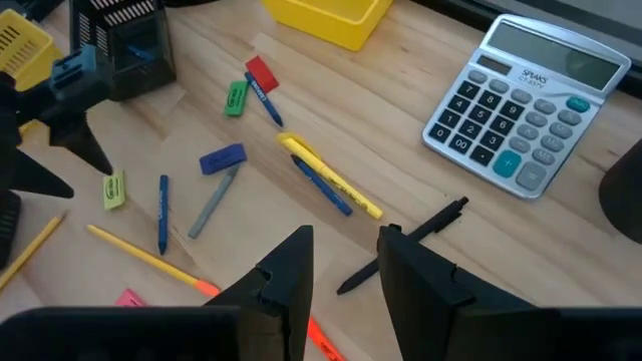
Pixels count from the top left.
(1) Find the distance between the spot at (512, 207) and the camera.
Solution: 29.4cm, roughly.
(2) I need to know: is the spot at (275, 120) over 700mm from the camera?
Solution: No.
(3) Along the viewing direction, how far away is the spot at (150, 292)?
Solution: The camera is 32.4cm from the spot at (150, 292).
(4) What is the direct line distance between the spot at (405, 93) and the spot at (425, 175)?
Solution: I get 9.6cm.
